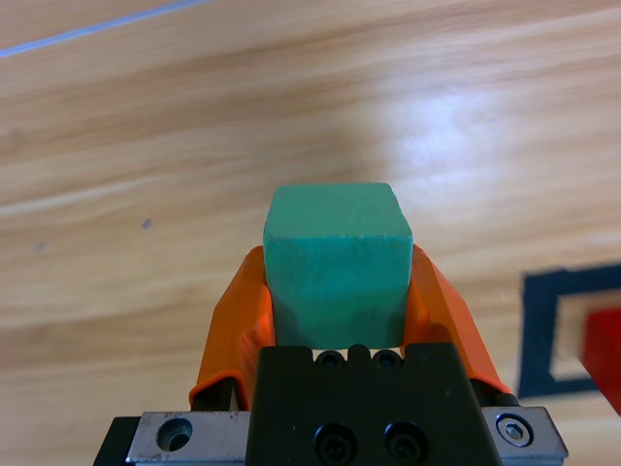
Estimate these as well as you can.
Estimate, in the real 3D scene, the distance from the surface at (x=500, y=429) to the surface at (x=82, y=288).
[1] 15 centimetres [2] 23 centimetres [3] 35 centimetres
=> 2
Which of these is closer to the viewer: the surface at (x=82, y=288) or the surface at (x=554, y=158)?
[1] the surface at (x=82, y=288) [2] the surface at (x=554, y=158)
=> 2
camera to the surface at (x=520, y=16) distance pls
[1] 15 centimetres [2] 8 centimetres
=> 1
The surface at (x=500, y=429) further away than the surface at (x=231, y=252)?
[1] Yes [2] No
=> 2
